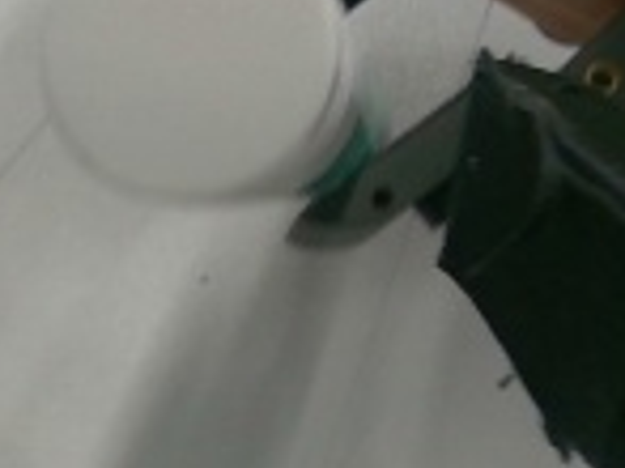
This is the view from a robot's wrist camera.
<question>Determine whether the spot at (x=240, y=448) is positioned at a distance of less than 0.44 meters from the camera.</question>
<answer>Yes.</answer>
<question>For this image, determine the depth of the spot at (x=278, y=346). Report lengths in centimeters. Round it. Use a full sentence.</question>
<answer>Seen from the camera, the spot at (x=278, y=346) lies at a depth of 21 centimeters.</answer>
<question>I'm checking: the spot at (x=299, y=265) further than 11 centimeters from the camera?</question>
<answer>Yes.</answer>
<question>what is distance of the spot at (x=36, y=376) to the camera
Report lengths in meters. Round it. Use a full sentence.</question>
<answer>In camera coordinates, the spot at (x=36, y=376) has a depth of 0.18 meters.</answer>
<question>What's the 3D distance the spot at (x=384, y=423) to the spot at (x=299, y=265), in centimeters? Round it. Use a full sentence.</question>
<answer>A straight line from the spot at (x=384, y=423) to the spot at (x=299, y=265) would be 4 centimeters long.</answer>
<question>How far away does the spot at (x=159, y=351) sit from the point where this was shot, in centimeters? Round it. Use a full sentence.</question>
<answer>The depth of the spot at (x=159, y=351) is 19 centimeters.</answer>
